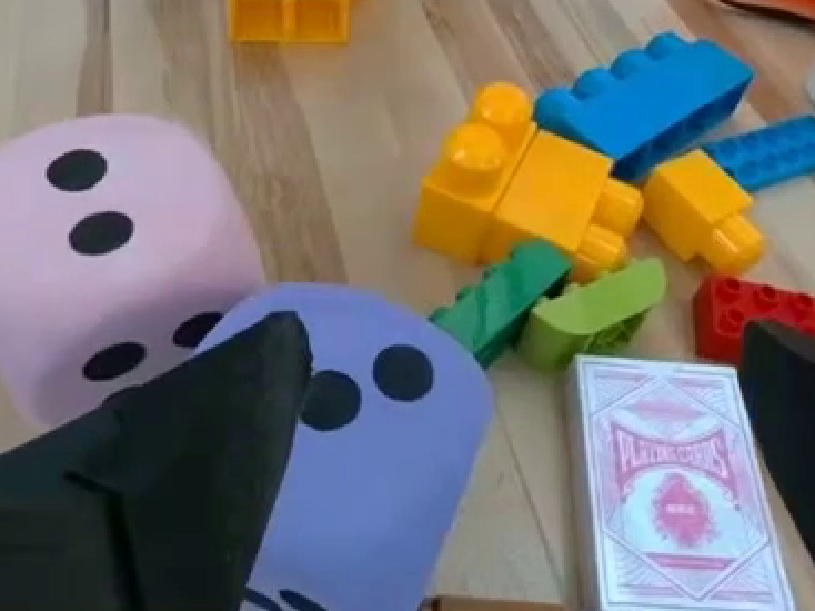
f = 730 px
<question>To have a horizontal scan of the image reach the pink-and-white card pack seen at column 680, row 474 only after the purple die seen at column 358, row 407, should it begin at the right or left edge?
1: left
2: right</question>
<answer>1</answer>
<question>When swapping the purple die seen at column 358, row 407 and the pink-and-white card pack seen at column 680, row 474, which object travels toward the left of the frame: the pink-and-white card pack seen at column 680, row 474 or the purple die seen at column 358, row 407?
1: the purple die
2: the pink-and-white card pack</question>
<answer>2</answer>
